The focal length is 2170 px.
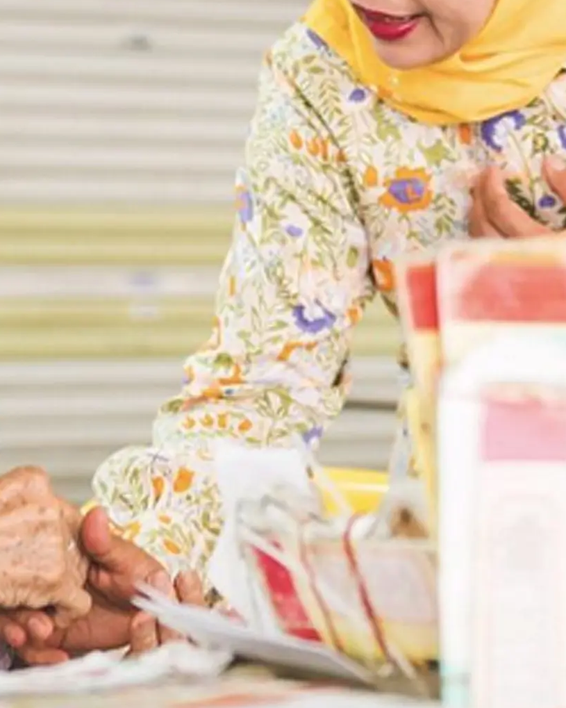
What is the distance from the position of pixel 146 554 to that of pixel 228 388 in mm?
358

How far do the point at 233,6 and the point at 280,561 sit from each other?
200 inches

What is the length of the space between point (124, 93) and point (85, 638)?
4.20 m

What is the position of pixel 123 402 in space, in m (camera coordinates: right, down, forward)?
(-0.47, 0.14, 6.37)

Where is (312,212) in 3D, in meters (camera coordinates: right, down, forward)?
(0.04, -0.17, 2.67)

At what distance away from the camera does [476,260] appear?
4.81ft

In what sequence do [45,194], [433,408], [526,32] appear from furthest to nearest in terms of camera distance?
[45,194]
[526,32]
[433,408]

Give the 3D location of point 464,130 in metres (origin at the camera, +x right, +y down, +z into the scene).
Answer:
(0.22, -0.27, 2.65)

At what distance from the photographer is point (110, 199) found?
251 inches

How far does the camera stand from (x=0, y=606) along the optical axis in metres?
2.23

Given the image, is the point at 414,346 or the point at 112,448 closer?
the point at 414,346

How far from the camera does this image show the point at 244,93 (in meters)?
6.65

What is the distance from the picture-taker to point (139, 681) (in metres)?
1.58

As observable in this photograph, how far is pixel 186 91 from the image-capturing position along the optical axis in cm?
652

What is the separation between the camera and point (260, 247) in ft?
8.74

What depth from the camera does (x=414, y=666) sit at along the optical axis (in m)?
1.52

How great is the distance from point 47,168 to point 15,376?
61 cm

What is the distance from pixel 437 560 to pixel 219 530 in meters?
1.00

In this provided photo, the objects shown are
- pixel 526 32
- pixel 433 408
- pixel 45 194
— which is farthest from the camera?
pixel 45 194

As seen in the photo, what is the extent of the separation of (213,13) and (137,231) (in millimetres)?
702

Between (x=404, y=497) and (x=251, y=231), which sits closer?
(x=404, y=497)

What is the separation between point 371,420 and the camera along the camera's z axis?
6889 millimetres

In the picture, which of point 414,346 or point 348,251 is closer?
point 414,346
